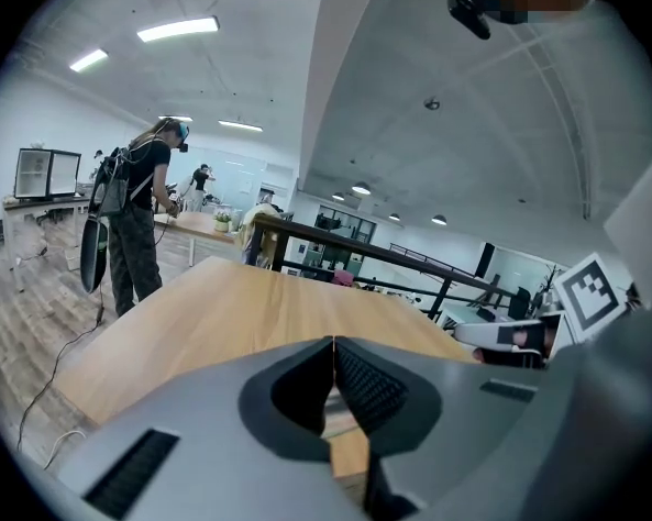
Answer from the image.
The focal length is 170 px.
Of the two, pixel (404,326) and pixel (216,143), which is closest to the camera? pixel (404,326)
between pixel (297,301) and pixel (396,224) which is further from camera pixel (396,224)
Where along the depth axis is pixel (390,109), counting from the camera, in meters? Roughly is fine. 2.2
Report the point-to-point distance between pixel (216,143) and pixel (252,162). (in meters) Roughly is fine. 1.4
Would pixel (399,153) be more than 5 m from the camera in this shot? no
How far is pixel (404,326) from pixel (297,301), in meters? Roughly is fine. 0.5
Tell me if pixel (252,162) is nearer to the camera than 10 m. yes
